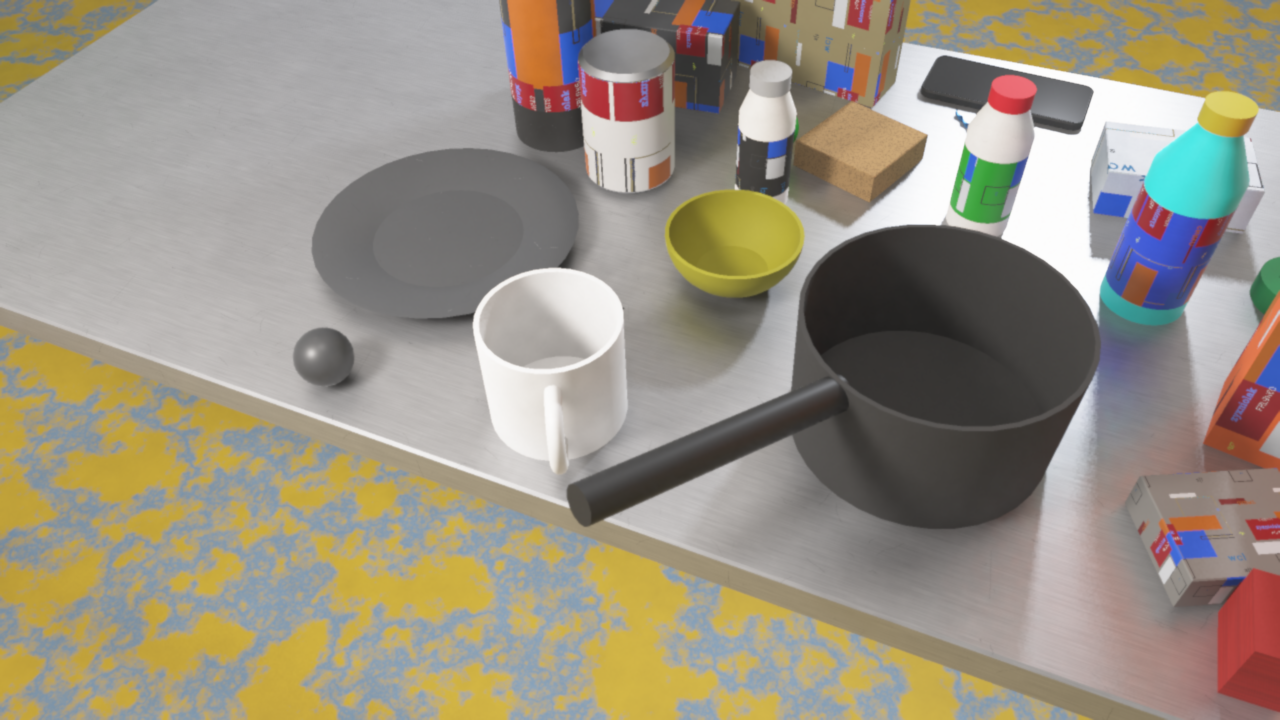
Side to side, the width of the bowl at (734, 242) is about 10.0 centimetres.
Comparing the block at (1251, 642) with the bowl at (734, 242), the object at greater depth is the bowl.
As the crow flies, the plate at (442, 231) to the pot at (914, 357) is 37.1 centimetres.
